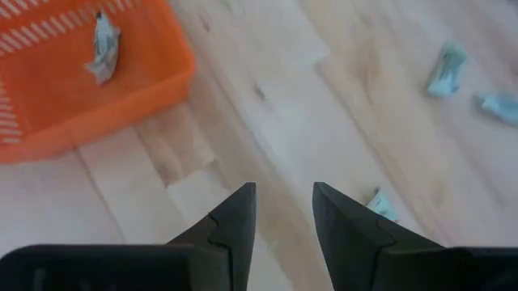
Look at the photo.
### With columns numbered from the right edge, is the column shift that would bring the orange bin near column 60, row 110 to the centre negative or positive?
Negative

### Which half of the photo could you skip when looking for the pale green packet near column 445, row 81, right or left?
Left

